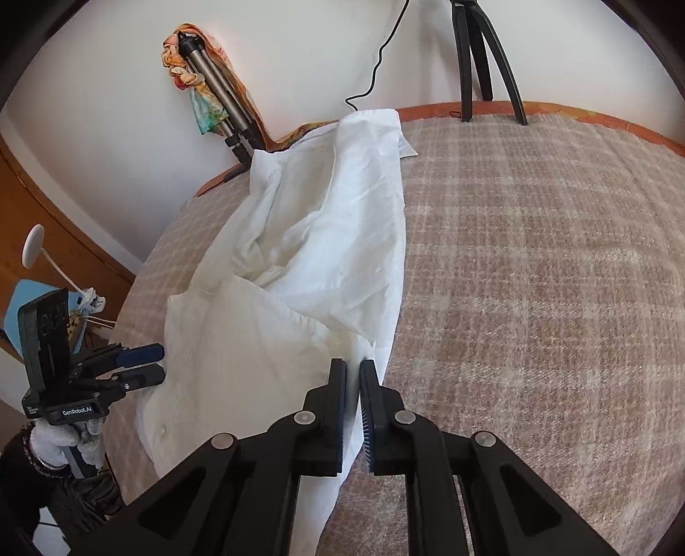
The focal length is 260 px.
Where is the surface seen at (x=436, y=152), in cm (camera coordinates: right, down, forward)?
(8.8, -13.6, 21.8)

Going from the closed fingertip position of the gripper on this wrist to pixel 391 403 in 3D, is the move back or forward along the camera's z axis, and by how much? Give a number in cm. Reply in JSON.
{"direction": "back", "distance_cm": 4.5}

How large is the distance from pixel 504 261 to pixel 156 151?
2.556ft

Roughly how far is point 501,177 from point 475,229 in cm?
6.4

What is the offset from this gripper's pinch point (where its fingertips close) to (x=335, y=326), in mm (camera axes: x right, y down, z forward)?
(-6, -19, 20)

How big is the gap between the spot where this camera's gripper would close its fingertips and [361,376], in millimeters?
27

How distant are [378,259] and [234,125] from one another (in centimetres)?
40.3

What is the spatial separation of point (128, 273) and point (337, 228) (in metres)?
1.74

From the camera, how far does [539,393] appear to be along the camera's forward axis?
0.302 feet

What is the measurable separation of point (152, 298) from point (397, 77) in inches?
19.38

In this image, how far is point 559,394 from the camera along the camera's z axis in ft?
0.28

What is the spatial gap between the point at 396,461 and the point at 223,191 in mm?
500

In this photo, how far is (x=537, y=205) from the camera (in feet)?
0.46

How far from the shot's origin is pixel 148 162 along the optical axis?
1.754 ft

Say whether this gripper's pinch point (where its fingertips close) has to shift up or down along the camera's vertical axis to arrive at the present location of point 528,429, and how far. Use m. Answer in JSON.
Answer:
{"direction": "down", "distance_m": 0.023}

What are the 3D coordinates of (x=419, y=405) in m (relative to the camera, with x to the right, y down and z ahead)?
(0.035, 0.052, 0.115)

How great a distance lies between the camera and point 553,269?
0.381 feet

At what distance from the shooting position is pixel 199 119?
0.34 meters

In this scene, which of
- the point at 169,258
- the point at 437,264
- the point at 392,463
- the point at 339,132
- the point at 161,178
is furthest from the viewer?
the point at 161,178

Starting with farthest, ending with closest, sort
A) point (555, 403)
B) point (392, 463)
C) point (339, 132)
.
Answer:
point (339, 132), point (555, 403), point (392, 463)

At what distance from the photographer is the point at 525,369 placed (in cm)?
10.1

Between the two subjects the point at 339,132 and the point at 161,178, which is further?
the point at 161,178

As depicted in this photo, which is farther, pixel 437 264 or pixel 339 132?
pixel 339 132

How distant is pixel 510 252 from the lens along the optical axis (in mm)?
134

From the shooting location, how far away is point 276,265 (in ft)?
0.58

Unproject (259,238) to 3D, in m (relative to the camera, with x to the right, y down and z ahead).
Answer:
(-0.081, -0.054, 0.242)

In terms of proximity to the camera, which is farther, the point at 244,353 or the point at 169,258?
the point at 169,258
